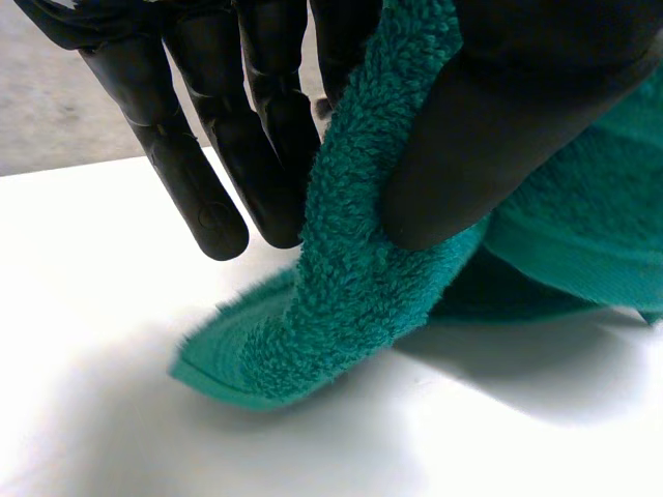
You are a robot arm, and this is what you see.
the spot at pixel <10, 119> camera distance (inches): 20.3
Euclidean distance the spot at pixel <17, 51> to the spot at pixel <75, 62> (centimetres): 6.3
